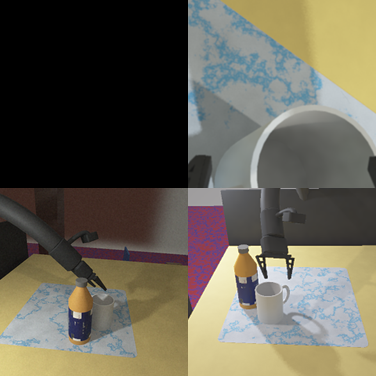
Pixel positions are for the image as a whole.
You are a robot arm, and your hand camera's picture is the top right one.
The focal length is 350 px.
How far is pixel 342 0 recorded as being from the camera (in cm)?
33.6

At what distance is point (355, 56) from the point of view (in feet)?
1.059

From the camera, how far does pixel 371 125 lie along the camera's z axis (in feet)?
1.009

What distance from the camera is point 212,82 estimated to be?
266mm

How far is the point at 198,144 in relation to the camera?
0.250 m

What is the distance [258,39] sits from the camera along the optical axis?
29.1cm

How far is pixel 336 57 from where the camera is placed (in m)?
0.315

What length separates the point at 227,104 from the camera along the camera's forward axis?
0.872 feet

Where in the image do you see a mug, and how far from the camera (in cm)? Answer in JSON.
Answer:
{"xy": [300, 182], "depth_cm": 26.5}
